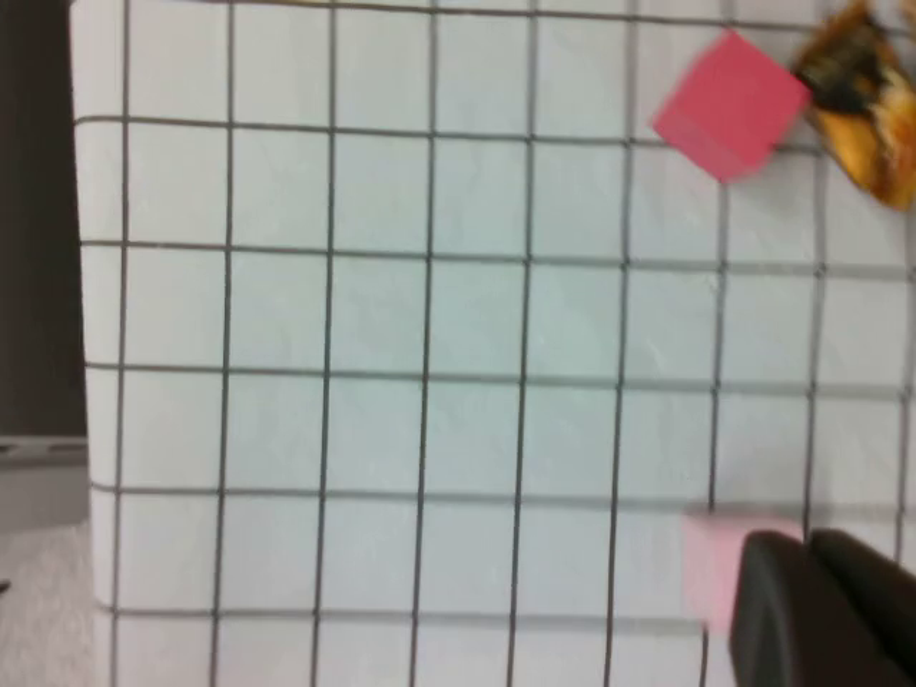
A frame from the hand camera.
Q1. For a two-finger grasp, how wide is the pink block at <736, 103>? Tell me briefly.
A1. To grasp the pink block at <736, 103>, the gripper must open about 42 millimetres.

Q2. Roughly how far is the pink block at <736, 103> from the black-and-gold snack packet at <863, 99> in the actual scene? Tell me briefly.
A2. The pink block at <736, 103> and the black-and-gold snack packet at <863, 99> are 57 millimetres apart.

